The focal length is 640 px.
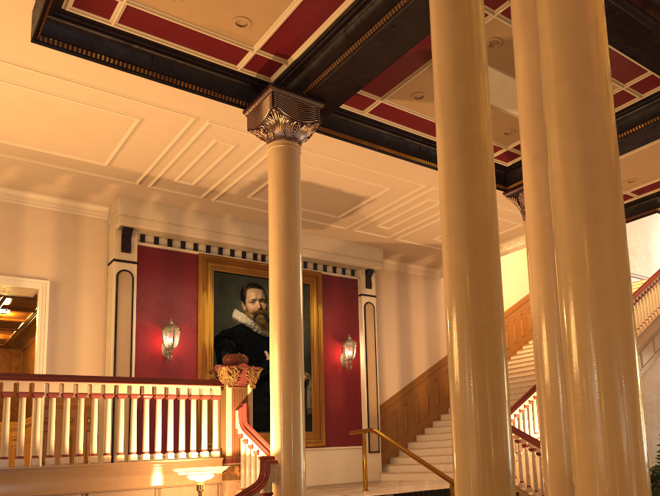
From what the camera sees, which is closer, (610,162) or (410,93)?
(610,162)

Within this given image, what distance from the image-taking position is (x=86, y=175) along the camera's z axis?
33.3ft

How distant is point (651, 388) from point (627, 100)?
7109mm

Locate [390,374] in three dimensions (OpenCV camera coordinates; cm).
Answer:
(132, 272, 1357)

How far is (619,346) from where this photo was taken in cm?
283

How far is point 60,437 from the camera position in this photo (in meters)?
9.81

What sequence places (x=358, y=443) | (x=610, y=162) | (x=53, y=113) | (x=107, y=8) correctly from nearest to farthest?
(x=610, y=162), (x=107, y=8), (x=53, y=113), (x=358, y=443)

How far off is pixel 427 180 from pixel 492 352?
7120 mm

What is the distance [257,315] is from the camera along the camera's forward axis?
1195 centimetres

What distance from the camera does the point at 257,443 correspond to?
6.79 meters

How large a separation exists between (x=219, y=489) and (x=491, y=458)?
4.57 m

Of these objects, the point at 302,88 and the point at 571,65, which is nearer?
the point at 571,65

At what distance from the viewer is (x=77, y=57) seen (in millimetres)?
6713

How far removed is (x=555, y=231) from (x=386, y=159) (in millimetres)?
6652

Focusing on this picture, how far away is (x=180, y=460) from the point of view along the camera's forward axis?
6.84 metres

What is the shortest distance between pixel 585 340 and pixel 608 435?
0.45m

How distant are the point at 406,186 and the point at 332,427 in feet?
15.9

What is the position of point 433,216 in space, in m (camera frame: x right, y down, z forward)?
(1.89, -0.57, 11.84)

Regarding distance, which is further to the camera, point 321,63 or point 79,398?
point 321,63

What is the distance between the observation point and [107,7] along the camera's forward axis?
6536 millimetres

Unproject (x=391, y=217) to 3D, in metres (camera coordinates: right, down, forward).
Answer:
(1.12, -0.54, 11.92)

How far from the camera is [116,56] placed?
688 cm

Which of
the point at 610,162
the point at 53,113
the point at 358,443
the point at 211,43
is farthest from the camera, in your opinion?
the point at 358,443
